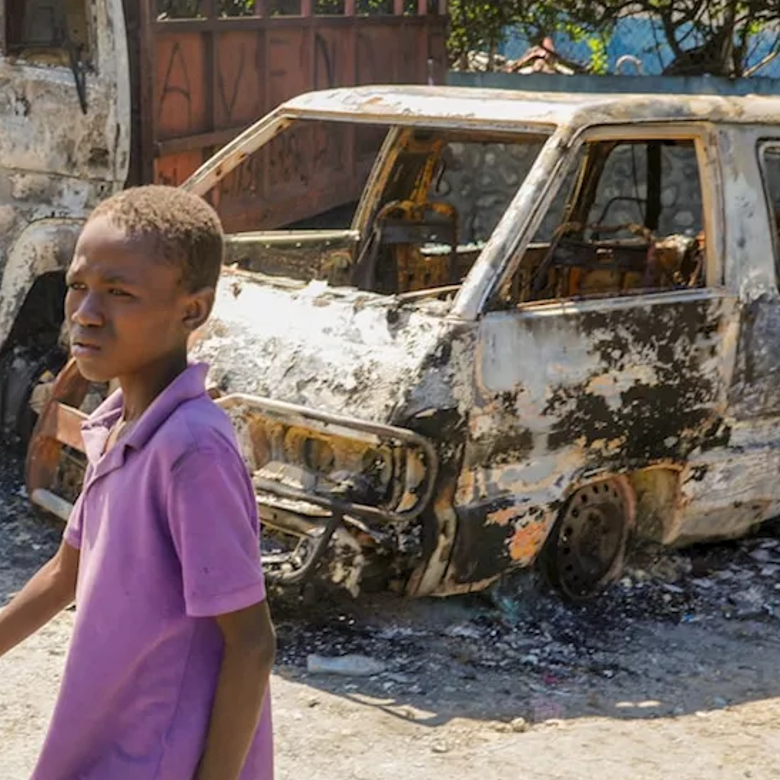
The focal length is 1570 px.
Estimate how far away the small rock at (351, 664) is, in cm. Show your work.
Opposite edges: (306, 665), (387, 665)
Real span ≈ 23.2 cm
Apparent span = 387 - 306 = 81 px
Distance = focal length × real span / apparent span = 1570 × 23.2 / 81 = 449.7 cm
